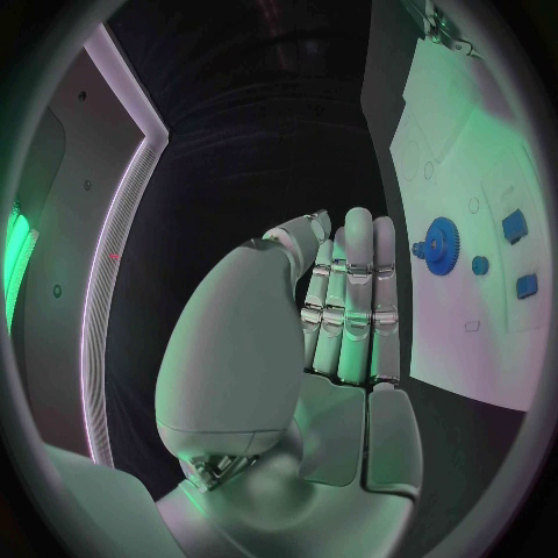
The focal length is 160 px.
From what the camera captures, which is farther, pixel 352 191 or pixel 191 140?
pixel 191 140

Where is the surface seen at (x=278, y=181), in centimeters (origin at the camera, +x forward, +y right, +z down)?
(73.0, -1.5, -38.7)

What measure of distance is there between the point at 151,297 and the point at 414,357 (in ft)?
4.097

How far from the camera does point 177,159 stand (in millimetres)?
999

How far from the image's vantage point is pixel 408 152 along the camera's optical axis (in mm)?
194

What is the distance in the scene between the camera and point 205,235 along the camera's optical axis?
0.786 metres

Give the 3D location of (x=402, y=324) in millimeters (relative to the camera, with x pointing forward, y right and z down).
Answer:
(244, 231, 70)

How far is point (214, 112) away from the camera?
38.17 inches

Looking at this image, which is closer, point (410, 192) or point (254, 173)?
point (410, 192)

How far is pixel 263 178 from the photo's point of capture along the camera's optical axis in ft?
2.473

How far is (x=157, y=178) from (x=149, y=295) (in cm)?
86.2

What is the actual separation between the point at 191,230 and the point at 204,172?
33.8 centimetres

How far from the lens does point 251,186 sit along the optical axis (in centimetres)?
76.2

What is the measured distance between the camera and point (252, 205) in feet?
2.434

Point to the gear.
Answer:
(442, 247)

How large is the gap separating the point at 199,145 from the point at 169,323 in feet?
3.392

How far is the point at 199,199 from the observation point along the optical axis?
844 mm
